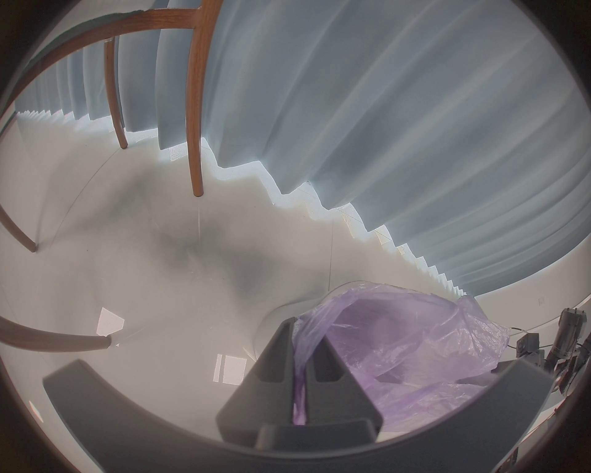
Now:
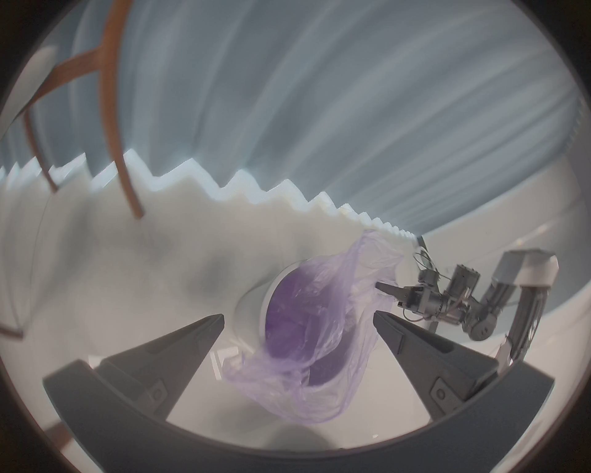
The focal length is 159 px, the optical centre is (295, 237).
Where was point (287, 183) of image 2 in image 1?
[349, 207]
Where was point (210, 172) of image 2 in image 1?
[277, 176]
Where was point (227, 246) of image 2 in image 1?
[275, 251]
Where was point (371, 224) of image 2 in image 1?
[427, 272]
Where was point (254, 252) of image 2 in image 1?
[301, 267]
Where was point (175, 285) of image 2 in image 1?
[209, 272]
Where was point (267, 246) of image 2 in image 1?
[317, 264]
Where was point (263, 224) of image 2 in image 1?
[318, 241]
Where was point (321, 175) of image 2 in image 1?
[387, 204]
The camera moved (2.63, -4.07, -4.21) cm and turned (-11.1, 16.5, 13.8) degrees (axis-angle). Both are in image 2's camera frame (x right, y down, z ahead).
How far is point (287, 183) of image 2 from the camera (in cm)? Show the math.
Same point in image 1: (349, 207)
Lens distortion: small
With the camera's turn undone = (349, 207) rotated by (11.1, -16.5, -13.8) degrees = (291, 169)
Disparity in y = 169 − 183 = -14 px
Pixels from centre = 169 − 237 = -68 px
Depth = (focal length × move down − pixels from centre × move ahead) ÷ disparity = (159 × (-4.07) − (-68) × (-4.21)) ÷ (-14) = (-647.13 − 286.28) ÷ (-14) = -933.41 ÷ (-14) = 66.7 cm
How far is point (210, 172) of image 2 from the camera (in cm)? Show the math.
Same point in image 1: (277, 176)
Lens distortion: too large to triangulate
Depth ≈ 43.7 cm
